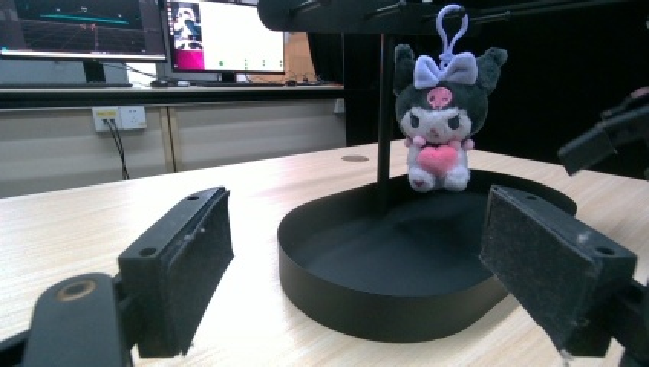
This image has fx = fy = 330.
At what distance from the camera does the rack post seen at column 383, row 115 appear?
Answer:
31.1 cm.
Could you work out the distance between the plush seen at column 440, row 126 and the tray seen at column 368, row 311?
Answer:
16.1 cm.
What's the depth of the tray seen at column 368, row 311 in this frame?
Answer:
17.4 cm.
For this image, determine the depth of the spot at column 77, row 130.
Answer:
109.5 cm.
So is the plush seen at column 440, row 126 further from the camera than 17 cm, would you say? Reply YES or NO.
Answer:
YES.
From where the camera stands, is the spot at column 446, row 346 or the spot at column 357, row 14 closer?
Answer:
The spot at column 446, row 346.
